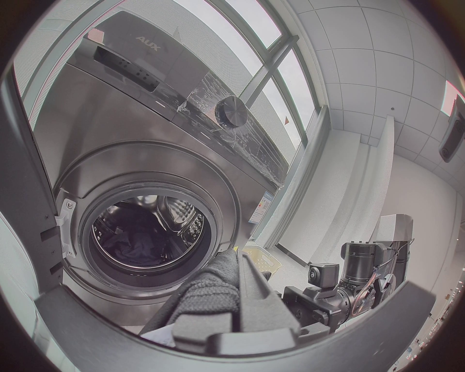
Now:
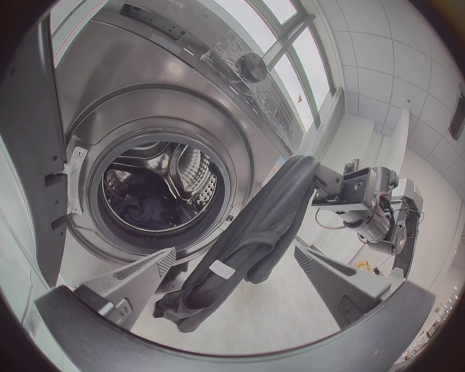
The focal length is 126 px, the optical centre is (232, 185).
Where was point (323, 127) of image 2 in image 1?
[310, 146]
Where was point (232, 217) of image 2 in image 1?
[221, 253]
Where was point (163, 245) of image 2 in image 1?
[153, 283]
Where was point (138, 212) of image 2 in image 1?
[128, 248]
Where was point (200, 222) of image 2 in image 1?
[190, 259]
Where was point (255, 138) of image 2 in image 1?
[238, 181]
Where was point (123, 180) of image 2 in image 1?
[113, 212]
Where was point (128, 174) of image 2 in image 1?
[118, 208]
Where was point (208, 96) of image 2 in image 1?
[187, 148]
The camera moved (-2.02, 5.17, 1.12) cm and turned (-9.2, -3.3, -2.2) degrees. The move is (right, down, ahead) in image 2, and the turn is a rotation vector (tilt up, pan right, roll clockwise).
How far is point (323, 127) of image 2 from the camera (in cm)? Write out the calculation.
In image 1: (310, 146)
Lens distortion: too large to triangulate
Depth by eye: about 161.8 cm
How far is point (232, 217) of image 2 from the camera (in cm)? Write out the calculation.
In image 1: (221, 253)
Lens distortion: too large to triangulate
Depth by eye: about 38.5 cm
